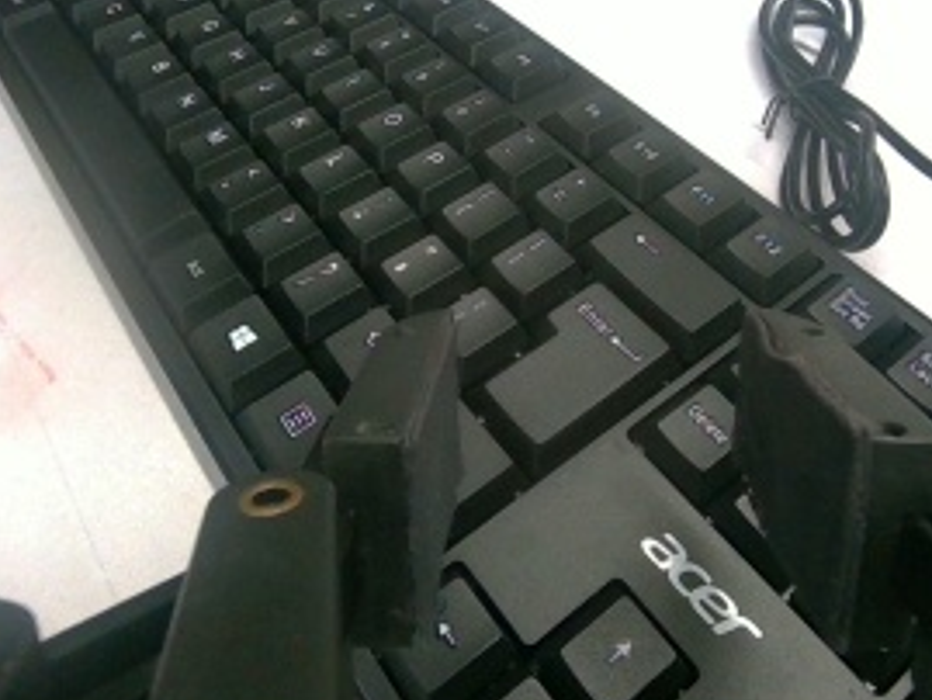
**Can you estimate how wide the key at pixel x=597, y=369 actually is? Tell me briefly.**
Just about 20 mm.

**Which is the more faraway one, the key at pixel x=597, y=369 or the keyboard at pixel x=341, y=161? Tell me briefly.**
The farther one is the keyboard.

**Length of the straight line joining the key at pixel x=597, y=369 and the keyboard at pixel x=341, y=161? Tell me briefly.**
Around 83 mm.

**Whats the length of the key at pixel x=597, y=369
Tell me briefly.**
Maybe 36 mm.

